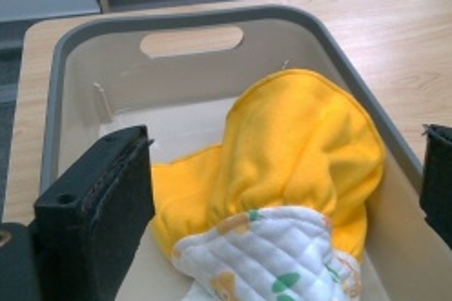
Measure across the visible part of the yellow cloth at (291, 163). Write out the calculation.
Real size ~ 14.0 cm
Edges: (169, 162), (382, 164)
Size in the image = sqrt((382 - 169)**2 + (164 - 162)**2) = 213 px
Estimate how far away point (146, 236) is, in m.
0.270
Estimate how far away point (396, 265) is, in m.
0.235
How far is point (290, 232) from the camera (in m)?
0.175
